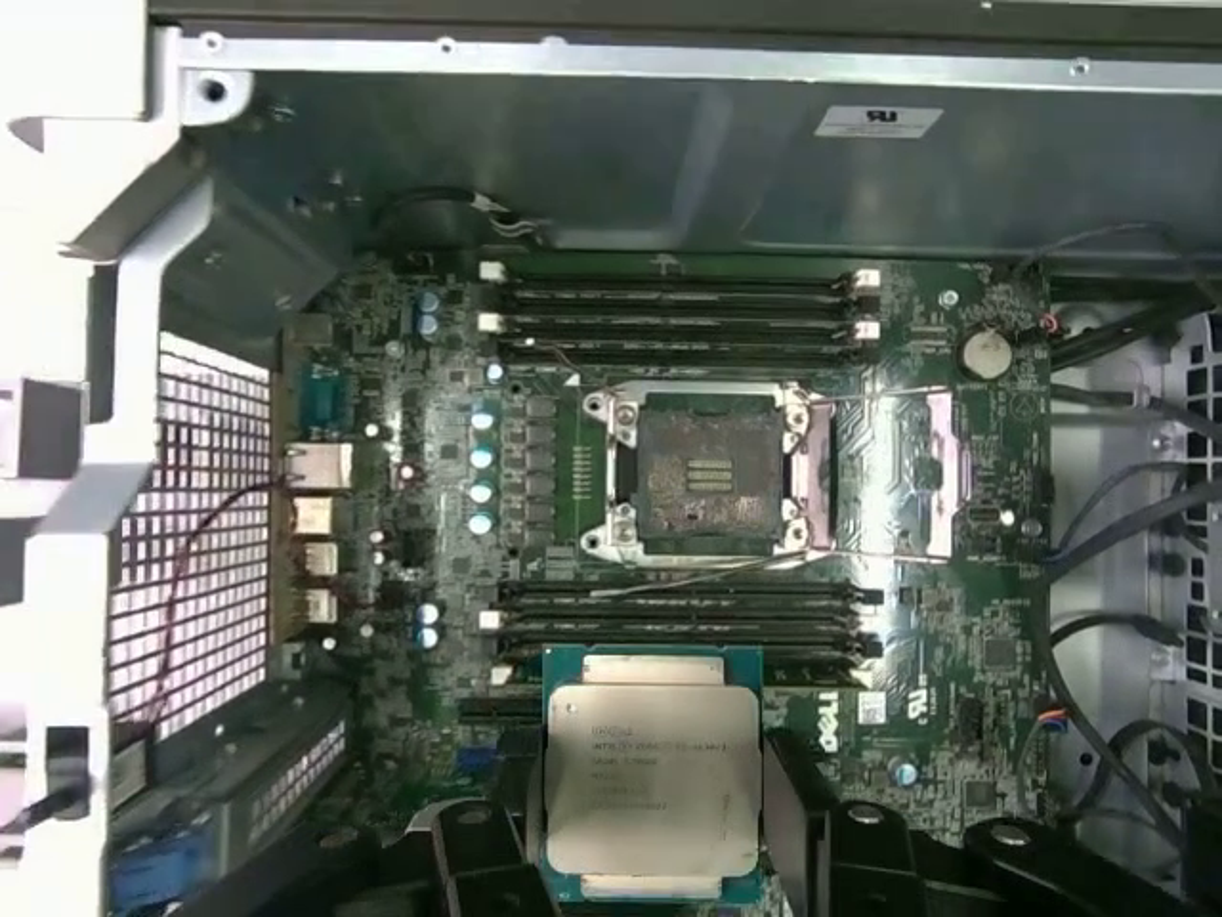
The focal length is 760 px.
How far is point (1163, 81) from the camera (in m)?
0.165
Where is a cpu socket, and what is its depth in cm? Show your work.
Location: (718, 467)
Endpoints: (609, 473), (830, 476)
Apparent size = √((830 - 609)² + (476 - 473)²) = 221 px
Actual size ≈ 8.9 cm
Distance from the camera = focal length · actual size / apparent size = 760 · 8.9 / 221 = 30.6 cm
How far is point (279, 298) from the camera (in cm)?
23.9
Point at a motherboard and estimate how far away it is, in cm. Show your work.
Location: (778, 453)
Endpoints: (284, 536), (1044, 552)
Apparent size = √((1044 - 284)² + (552 - 536)²) = 760 px
Actual size ≈ 30.4 cm
Distance from the camera = focal length · actual size / apparent size = 760 · 30.4 / 760 = 30.4 cm
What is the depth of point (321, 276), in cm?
25.5
